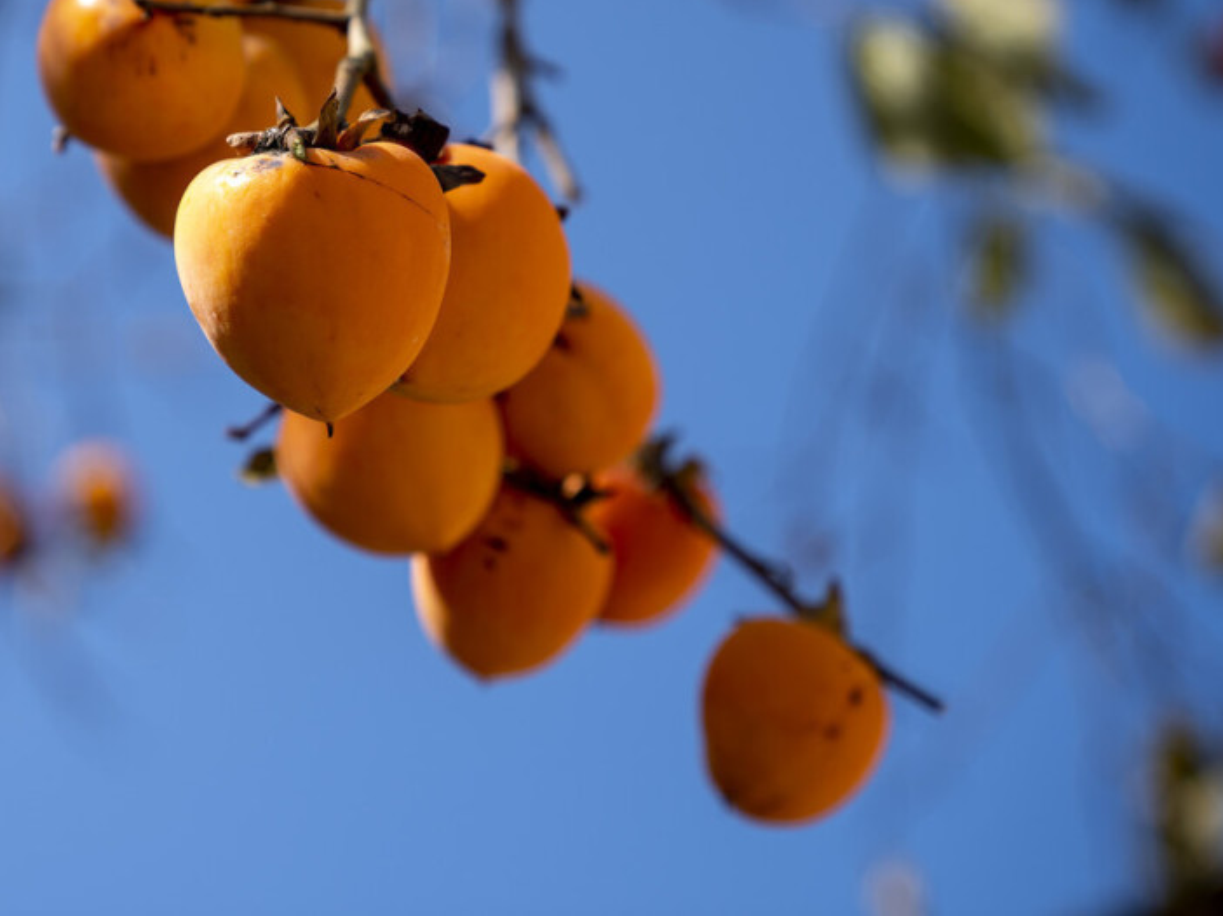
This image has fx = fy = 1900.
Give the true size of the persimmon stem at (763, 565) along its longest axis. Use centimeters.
It comes to about 10.3 cm.
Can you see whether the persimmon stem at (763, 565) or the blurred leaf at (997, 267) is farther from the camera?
The blurred leaf.
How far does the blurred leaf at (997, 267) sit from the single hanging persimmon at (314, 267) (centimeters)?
Somewhere around 61.8 cm.
